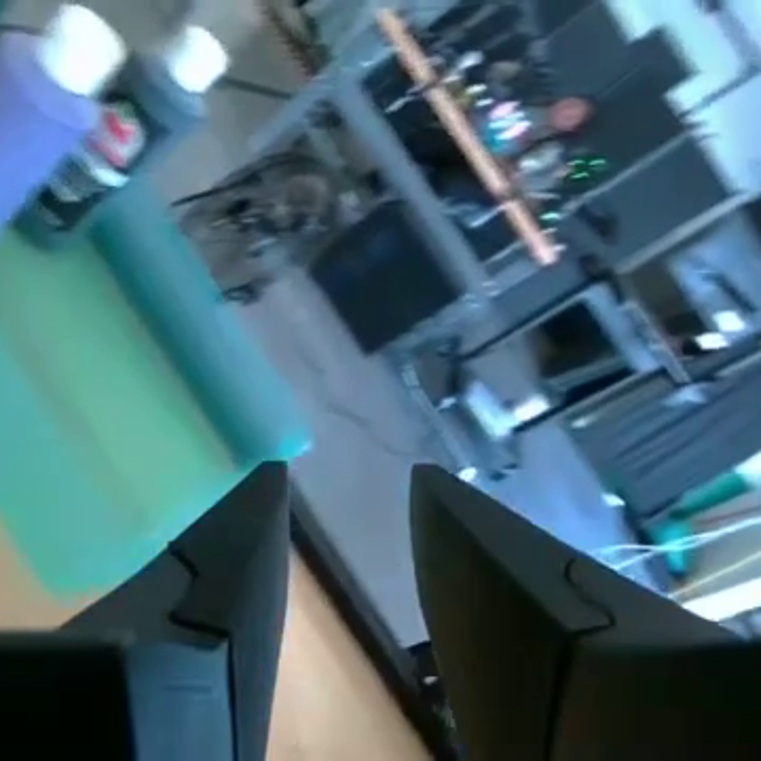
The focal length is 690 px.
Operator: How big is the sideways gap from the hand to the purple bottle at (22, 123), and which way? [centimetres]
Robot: 12.1 cm to the left.
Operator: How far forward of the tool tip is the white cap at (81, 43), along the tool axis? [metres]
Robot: ~0.203 m.
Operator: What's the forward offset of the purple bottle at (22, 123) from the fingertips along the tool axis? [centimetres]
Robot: ~20.0 cm.
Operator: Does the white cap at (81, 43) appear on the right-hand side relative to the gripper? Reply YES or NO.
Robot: NO.
